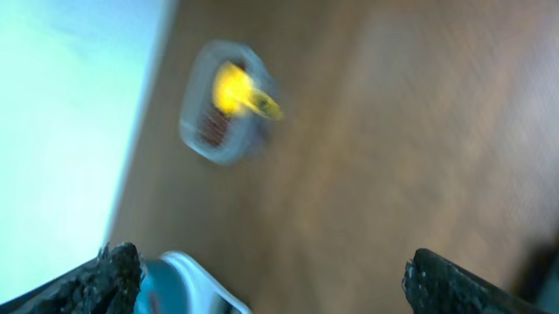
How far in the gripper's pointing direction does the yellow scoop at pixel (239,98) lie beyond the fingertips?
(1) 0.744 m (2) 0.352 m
2
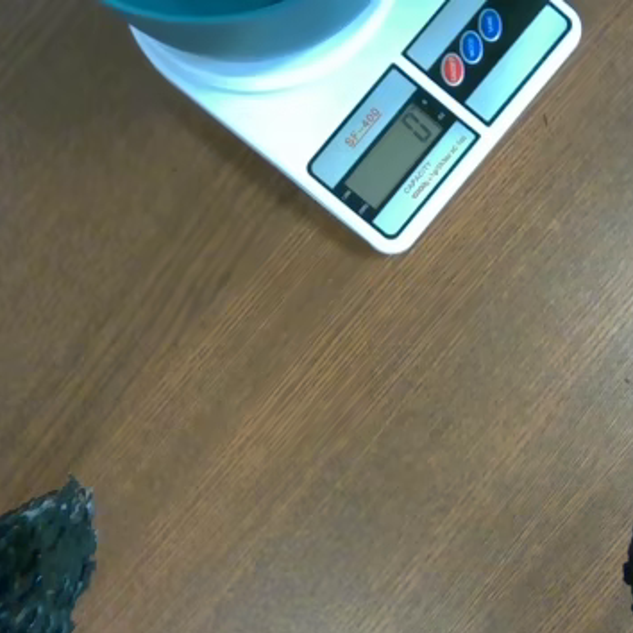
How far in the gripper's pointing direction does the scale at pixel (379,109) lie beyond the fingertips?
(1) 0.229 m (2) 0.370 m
1
